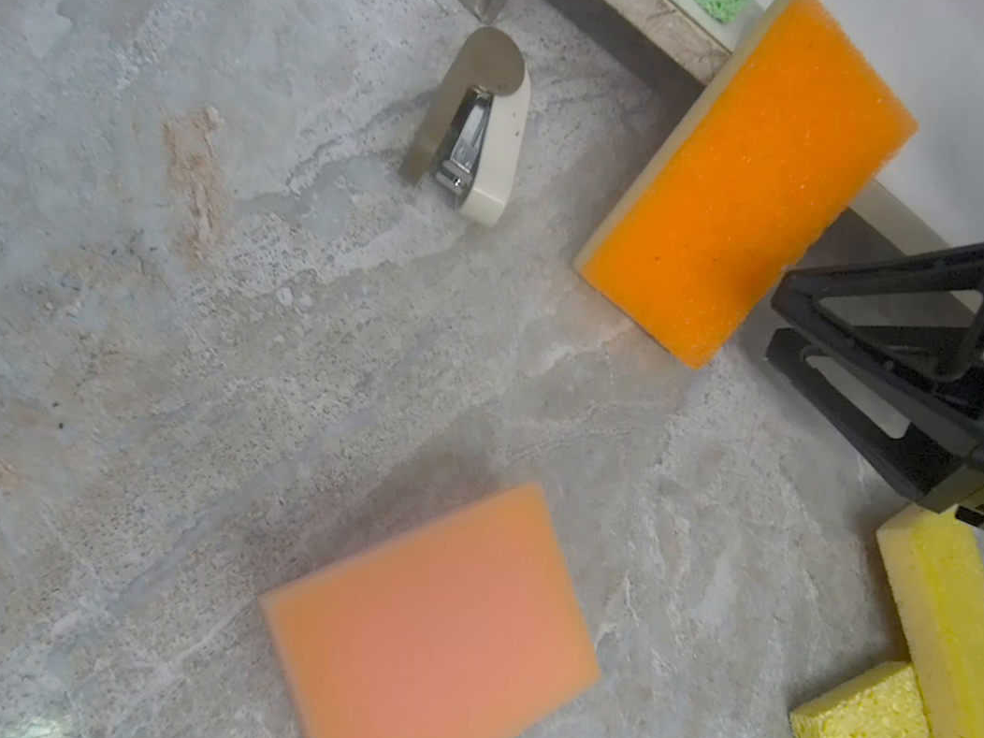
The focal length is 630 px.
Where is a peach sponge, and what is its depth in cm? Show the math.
Pixel: (427, 655)
Edges: (299, 719), (576, 598)
Size in pixels = √((576 − 299)² + (719 − 598)²) = 302 px
Real size ≈ 10.0 cm
Depth = focal length × real size / size in pixels = 630 × 10.0 / 302 = 20.9 cm
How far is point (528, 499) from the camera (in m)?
0.222
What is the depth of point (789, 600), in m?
0.302
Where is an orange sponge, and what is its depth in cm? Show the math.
Pixel: (743, 170)
Edges: (680, 121), (818, 239)
Size in pixels = √((818 − 680)² + (239 − 121)²) = 182 px
Real size ≈ 7.3 cm
Depth = focal length × real size / size in pixels = 630 × 7.3 / 182 = 25.3 cm
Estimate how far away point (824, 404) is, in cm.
27.1
